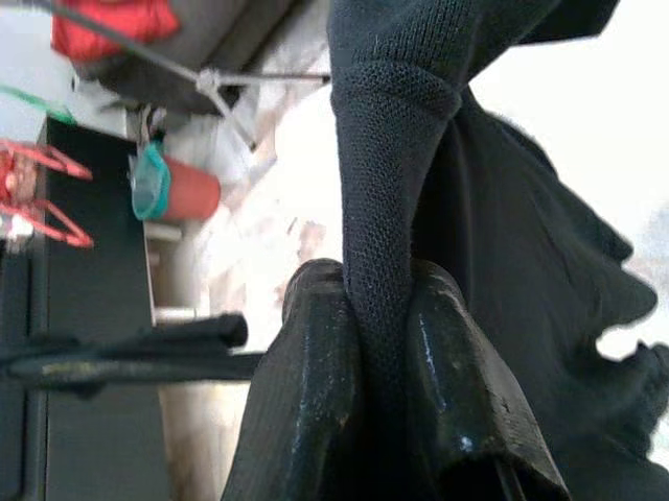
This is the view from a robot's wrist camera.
Input: Tell me if the point at 645,228 is nearer to the camera than 100 centimetres. Return a boolean.
Output: True
Input: How far away from the viewer does the point at 433,150 sit?
Output: Approximately 8.2 centimetres
Input: what's the real distance the point at 604,89 to the point at 645,228
Output: Approximately 27.3 centimetres
Input: Determine the distance from the point at 433,115 to the point at 365,270.
Output: Approximately 3.3 centimetres
